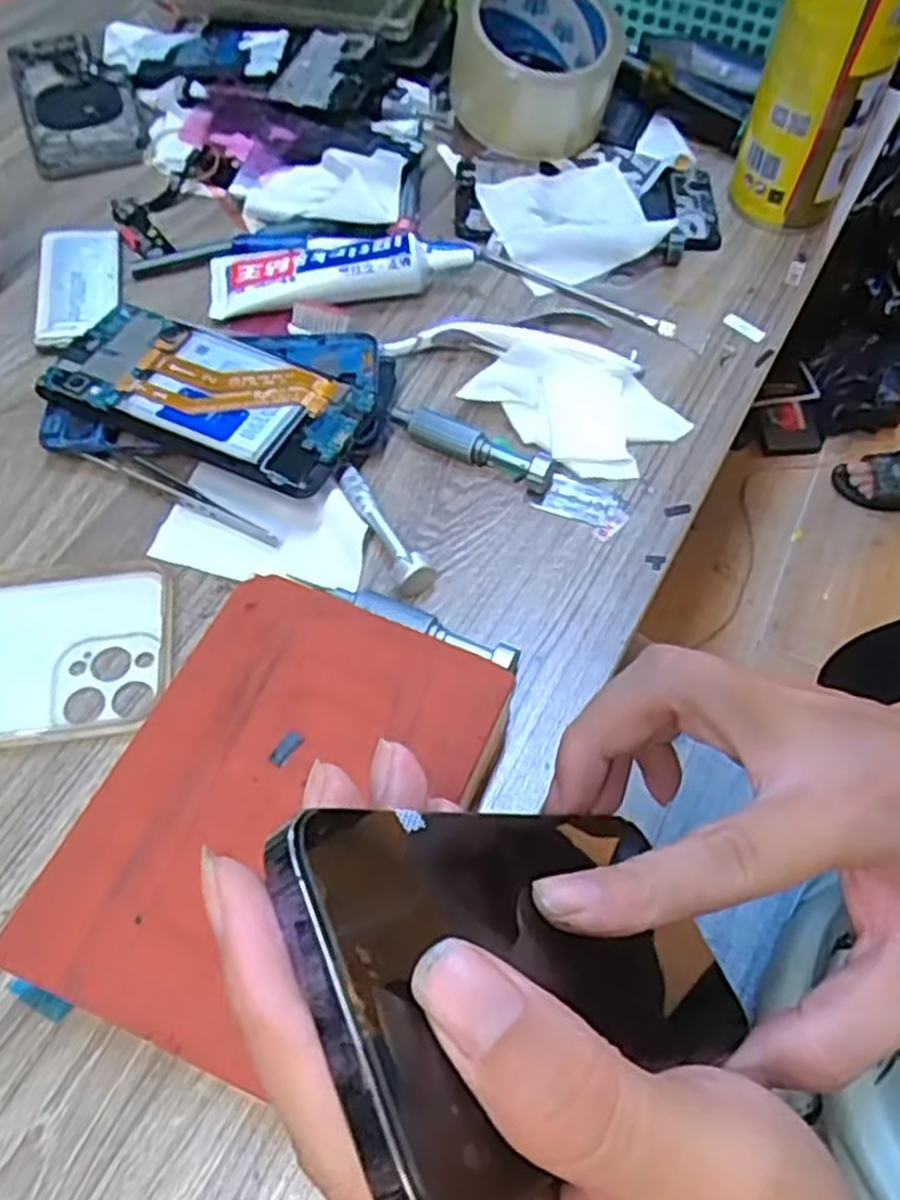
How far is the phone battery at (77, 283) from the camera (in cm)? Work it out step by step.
Opposite edges: (75, 229), (66, 347)
Physical size parallel to the image plane ≈ 6.4 cm
Apparent size = sqrt((75 - 66)^2 + (347 - 229)^2) = 118 px
Focal length ≈ 850 px
Distance = focal length * physical size / apparent size = 850 * 6.4 / 118 = 46.1 cm
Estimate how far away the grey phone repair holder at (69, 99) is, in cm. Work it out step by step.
Opposite edges: (64, 33), (103, 172)
Physical size parallel to the image plane ≈ 9.3 cm
Apparent size = sqrt((103 - 64)^2 + (172 - 33)^2) = 144 px
Distance = focal length * physical size / apparent size = 850 * 9.3 / 144 = 54.9 cm
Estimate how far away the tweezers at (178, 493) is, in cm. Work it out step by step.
Opposite edges: (82, 453), (279, 546)
Physical size parallel to the image plane ≈ 10.1 cm
Apparent size = sqrt((279 - 82)^2 + (546 - 453)^2) = 218 px
Distance = focal length * physical size / apparent size = 850 * 10.1 / 218 = 39.4 cm
